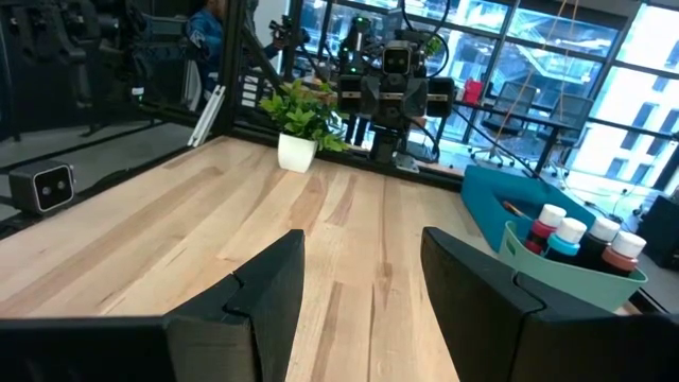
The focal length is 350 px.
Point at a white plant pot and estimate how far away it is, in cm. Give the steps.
Location: (295, 149)
Edges: (278, 150), (312, 158)
Size in the image = √((312 − 278)² + (158 − 150)²) = 35 px
True size ≈ 6.6 cm
Depth = focal length × true size / size in the image = 350 × 6.6 / 35 = 66.0 cm
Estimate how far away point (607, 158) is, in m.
4.483
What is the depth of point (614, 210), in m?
4.051
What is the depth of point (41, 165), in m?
0.364
